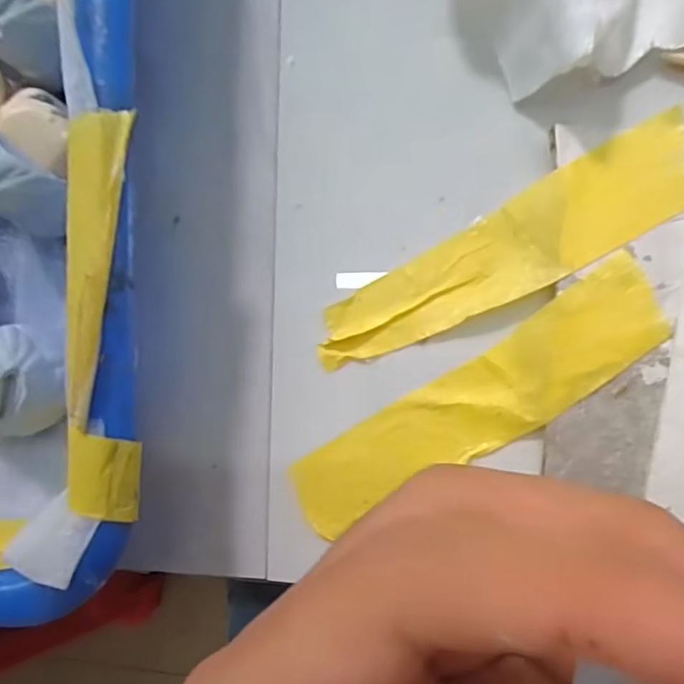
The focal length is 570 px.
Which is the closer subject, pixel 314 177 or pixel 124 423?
pixel 124 423

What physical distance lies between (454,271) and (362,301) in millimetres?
21

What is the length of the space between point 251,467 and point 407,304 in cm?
5.1

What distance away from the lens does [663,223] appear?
119 mm

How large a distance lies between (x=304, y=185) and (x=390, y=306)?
0.112 feet

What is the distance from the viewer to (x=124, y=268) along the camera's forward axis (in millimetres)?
109

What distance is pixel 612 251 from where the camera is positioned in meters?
0.119

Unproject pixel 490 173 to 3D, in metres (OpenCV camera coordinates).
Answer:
(0.032, -0.035, 0.130)

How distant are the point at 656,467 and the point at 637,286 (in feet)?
0.120

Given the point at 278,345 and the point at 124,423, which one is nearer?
the point at 124,423

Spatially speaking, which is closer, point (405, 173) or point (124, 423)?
point (124, 423)

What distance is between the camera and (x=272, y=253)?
0.134 metres

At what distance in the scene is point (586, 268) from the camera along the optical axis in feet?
0.389

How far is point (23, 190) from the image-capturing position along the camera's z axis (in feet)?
0.382

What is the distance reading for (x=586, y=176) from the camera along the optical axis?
0.400 ft

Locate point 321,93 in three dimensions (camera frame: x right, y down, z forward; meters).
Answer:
(-0.005, -0.055, 0.138)

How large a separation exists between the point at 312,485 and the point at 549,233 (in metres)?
0.074

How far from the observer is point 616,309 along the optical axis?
0.385ft

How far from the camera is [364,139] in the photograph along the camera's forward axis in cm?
13.7

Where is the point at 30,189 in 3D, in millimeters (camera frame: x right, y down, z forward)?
(-61, -29, 116)
